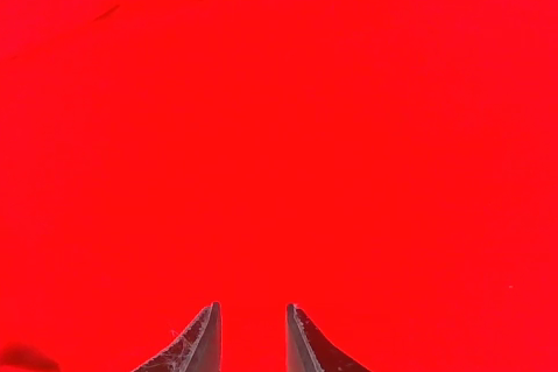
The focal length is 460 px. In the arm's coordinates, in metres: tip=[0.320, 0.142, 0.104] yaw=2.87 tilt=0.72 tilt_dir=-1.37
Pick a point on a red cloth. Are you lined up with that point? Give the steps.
Red cloth: at (388, 153)
Going straight down, the gripper lands at: (320, 255)
Offset right in the image ≈ 0.030 m
Offset up in the image ≈ 0.051 m
Image right, in the arm's axes = (cos(yaw), sin(yaw)) = (cos(2.87), sin(2.87)) = (-0.963, 0.268)
Image up, in the arm's axes = (-sin(yaw), cos(yaw)) = (-0.268, -0.963)
Move = offset right · image right + offset up · image up = 0.030 · (-0.963, 0.268) + 0.051 · (-0.268, -0.963) = (-0.043, -0.041) m
New position = tip + move = (0.320, 0.142) + (-0.043, -0.041) = (0.277, 0.101) m
Length of the move = √((-0.043)² + (-0.041)²) = 0.059 m
Lined up (within 0.02 m)? 0.059 ≥ 0.02, so no
